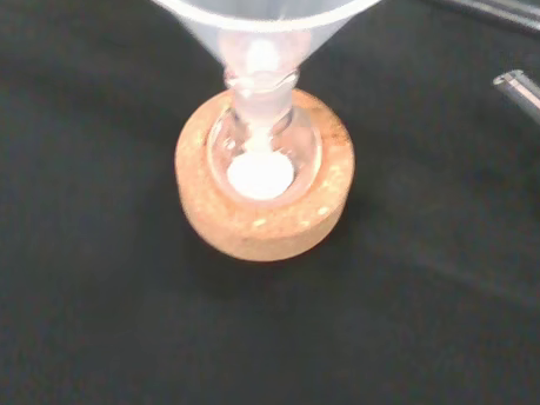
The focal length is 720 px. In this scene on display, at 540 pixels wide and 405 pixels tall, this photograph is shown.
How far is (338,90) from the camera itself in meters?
0.37

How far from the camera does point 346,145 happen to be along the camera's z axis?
0.33m

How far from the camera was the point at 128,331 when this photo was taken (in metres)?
0.31

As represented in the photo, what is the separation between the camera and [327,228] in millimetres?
325

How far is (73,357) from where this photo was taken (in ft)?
1.00

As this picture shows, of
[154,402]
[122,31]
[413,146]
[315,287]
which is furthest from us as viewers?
[122,31]

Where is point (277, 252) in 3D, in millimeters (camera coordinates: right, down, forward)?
(3, 22, 320)

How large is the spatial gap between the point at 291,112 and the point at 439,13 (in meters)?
0.15

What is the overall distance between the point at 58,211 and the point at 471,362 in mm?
198

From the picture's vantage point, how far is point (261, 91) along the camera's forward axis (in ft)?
0.84

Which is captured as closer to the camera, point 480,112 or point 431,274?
point 431,274

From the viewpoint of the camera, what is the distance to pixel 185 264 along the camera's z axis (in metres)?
0.33

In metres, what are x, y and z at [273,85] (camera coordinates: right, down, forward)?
(0.001, -0.042, 0.254)

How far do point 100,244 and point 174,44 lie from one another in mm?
120

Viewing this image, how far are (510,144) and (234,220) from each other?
0.15m

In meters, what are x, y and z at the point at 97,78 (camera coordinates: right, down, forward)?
(-0.090, -0.065, 0.370)

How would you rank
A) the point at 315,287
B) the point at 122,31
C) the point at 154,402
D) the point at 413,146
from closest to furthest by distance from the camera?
the point at 154,402
the point at 315,287
the point at 413,146
the point at 122,31

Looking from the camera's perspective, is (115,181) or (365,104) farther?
(365,104)

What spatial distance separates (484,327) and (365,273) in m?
0.06

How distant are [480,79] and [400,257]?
0.367ft

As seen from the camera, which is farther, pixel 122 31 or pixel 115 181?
pixel 122 31

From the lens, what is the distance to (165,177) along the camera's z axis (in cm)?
34.6

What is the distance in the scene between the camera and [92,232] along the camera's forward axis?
0.33m
